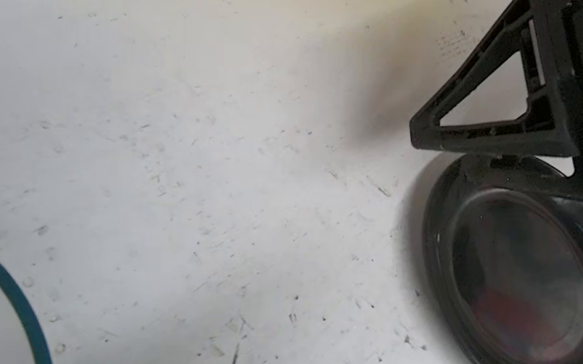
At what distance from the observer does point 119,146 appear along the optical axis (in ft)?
0.823

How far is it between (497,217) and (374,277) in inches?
3.85

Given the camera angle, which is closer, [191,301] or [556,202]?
[191,301]

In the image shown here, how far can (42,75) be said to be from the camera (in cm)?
25.9

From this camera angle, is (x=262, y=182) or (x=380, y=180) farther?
(x=380, y=180)

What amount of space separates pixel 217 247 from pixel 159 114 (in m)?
0.074

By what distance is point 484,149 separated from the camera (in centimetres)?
19.8

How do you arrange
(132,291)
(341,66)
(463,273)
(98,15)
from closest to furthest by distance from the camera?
(132,291) → (463,273) → (98,15) → (341,66)

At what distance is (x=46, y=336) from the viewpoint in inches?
8.03

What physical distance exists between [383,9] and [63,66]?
0.693 feet

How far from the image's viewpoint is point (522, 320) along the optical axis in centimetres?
26.1

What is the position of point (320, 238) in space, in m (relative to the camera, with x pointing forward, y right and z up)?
(0.254, 0.017, -0.028)

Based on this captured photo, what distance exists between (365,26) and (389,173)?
0.111 meters

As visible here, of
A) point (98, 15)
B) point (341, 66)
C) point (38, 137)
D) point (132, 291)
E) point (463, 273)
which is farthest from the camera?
point (341, 66)

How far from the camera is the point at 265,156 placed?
27.0 centimetres

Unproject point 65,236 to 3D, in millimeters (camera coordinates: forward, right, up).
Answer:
(224, -94, -22)

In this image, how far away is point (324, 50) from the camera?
32.1 cm

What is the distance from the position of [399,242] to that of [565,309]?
0.372 ft

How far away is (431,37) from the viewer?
358mm

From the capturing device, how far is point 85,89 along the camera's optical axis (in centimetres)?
26.0

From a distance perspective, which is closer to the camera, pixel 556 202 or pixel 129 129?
pixel 129 129

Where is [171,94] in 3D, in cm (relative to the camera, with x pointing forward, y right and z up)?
(27.3, -6.1, 4.2)

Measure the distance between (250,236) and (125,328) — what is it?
6.7 cm
